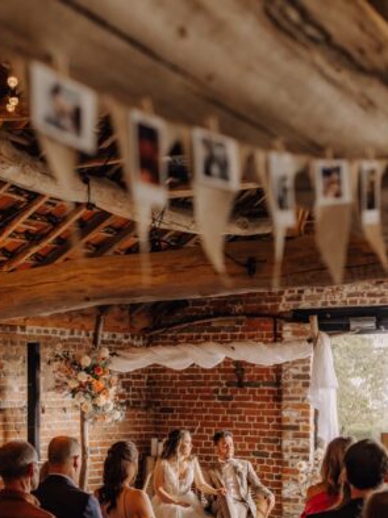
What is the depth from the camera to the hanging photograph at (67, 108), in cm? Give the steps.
Edges: (30, 62), (93, 153)
Physical size parallel to the image plane: about 17.3 cm
Apparent size = sqrt((93 - 30)^2 + (153 - 62)^2) = 111 px
Focal length: about 860 px
Distance from the camera = focal length * physical size / apparent size = 860 * 17.3 / 111 = 134.0 cm
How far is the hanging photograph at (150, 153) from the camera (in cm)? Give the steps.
Edges: (147, 115), (151, 207)
Physical size parallel to the image plane: about 16.5 cm
Apparent size = sqrt((151 - 147)^2 + (207 - 115)^2) = 92 px
Distance from the camera = focal length * physical size / apparent size = 860 * 16.5 / 92 = 154.2 cm
